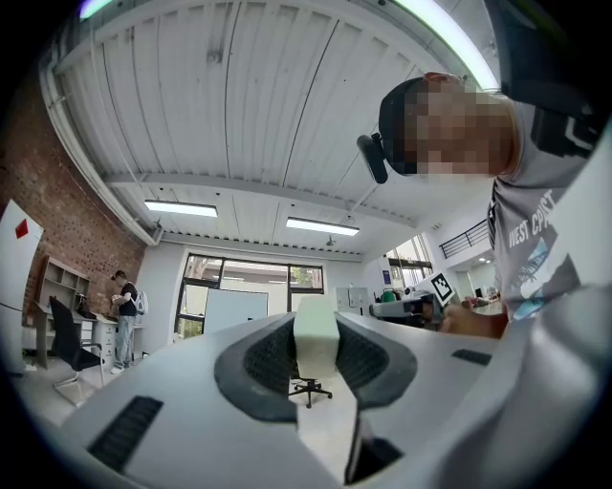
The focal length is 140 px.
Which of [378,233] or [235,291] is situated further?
[378,233]

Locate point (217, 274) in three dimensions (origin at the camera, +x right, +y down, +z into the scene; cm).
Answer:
(-224.1, 75.9, 315.7)

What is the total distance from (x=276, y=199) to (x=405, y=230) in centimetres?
271.0

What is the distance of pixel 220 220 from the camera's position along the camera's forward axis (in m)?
2.50

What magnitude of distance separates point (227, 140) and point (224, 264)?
290.8 centimetres

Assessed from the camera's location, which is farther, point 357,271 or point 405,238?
point 357,271

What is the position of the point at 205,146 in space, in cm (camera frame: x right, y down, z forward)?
(-118.2, -110.9, 124.7)

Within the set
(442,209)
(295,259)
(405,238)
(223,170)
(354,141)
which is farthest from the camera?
(295,259)

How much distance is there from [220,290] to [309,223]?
84.78 inches

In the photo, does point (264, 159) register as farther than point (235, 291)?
No

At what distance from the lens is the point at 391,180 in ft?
5.89

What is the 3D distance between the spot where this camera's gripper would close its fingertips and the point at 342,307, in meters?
3.26

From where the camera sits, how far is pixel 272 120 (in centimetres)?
112.8

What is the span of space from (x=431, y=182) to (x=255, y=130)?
251.9cm

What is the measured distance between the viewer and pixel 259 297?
2.71 metres

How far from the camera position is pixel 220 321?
88.76 inches

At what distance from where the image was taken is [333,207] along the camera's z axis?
202.4 cm

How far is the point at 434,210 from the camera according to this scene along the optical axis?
2.20 m

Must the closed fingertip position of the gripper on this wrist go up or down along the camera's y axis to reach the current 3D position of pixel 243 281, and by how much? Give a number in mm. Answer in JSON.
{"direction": "down", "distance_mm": 876}

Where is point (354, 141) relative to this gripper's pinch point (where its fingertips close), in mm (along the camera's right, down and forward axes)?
(485, -1169, 1237)

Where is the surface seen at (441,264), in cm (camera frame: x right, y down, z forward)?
(689.8, 106.7, 594.5)

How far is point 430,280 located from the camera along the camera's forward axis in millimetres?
247

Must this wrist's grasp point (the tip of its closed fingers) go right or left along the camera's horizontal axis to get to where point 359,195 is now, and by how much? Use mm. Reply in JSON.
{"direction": "right", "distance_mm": 761}

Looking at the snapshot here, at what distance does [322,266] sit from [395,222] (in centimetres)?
225.6

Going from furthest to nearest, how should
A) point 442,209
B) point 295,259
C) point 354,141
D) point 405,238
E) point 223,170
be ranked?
point 295,259 > point 405,238 > point 442,209 > point 223,170 > point 354,141

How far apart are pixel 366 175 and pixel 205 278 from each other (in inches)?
155.59

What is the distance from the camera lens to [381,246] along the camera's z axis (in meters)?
3.55
